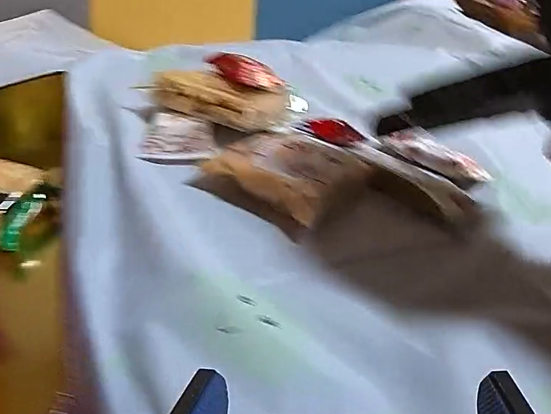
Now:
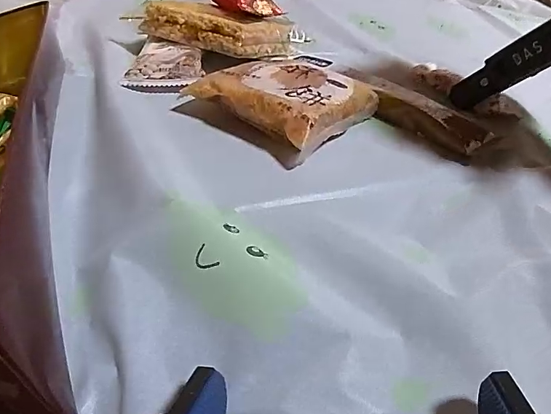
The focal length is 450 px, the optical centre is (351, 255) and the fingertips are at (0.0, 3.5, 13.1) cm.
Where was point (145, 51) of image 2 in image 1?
[158, 122]
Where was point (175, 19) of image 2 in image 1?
[185, 92]
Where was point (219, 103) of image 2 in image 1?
[229, 180]
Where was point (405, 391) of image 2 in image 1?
out of view
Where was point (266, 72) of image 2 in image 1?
[271, 149]
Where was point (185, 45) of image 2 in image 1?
[194, 117]
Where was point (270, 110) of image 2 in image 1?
[276, 189]
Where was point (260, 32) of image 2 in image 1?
[262, 105]
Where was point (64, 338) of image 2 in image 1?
[107, 394]
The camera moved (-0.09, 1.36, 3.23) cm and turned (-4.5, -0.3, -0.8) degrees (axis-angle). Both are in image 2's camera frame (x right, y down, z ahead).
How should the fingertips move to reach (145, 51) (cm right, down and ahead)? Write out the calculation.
Match in image 1: (158, 122)
Lens distortion: too large to triangulate
Depth ≈ 24.4 cm
Right of the camera ≈ -13.1 cm
Down from the camera ≈ -13.0 cm
From the fingertips = (right, down, depth) - fingertips = (-13.1, -13.0, 24.4) - (0.0, 3.5, 13.1) = (-13.1, -16.5, 11.3) cm
Is that point where the fingertips would close? no
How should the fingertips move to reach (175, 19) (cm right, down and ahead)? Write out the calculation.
Match in image 1: (185, 92)
Lens distortion: too large to triangulate
Depth ≈ 24.6 cm
Right of the camera ≈ -11.4 cm
Down from the camera ≈ -15.2 cm
From the fingertips = (right, down, depth) - fingertips = (-11.4, -15.2, 24.6) - (0.0, 3.5, 13.1) = (-11.4, -18.7, 11.5) cm
Is that point where the fingertips would close? no
